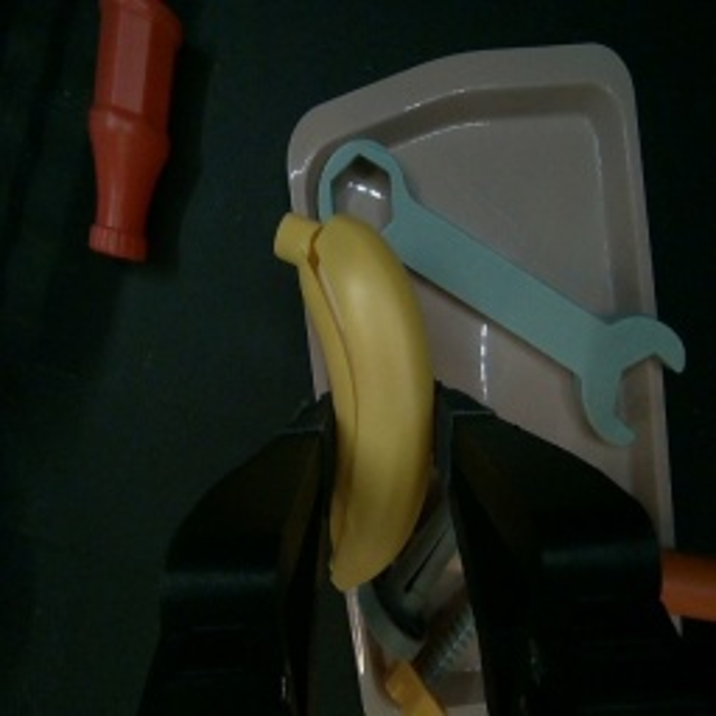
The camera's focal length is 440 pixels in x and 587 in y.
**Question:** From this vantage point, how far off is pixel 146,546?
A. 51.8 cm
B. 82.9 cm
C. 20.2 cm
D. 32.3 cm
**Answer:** C

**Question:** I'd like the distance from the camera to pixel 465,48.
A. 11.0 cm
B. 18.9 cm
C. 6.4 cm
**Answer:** B

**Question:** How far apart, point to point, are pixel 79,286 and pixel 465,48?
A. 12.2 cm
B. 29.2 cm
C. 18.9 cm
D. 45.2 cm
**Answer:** C

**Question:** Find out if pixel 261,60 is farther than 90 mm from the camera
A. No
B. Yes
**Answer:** B

